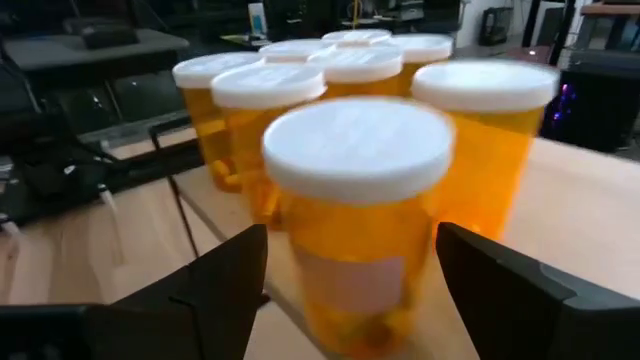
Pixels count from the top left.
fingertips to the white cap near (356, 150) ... 4.5 centimetres
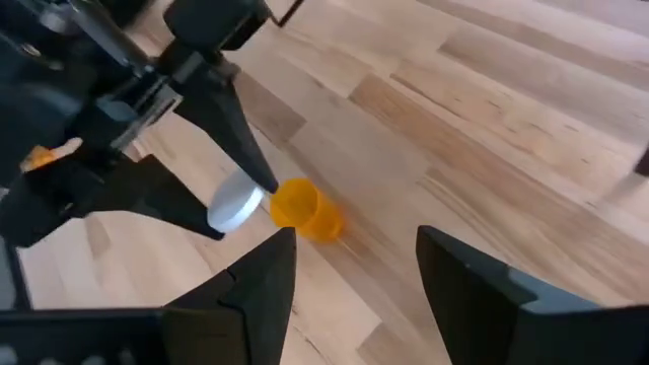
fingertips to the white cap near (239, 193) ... 11.9 centimetres
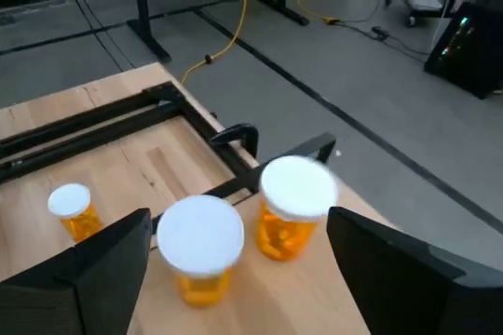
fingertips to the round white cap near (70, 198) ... 29.2 centimetres
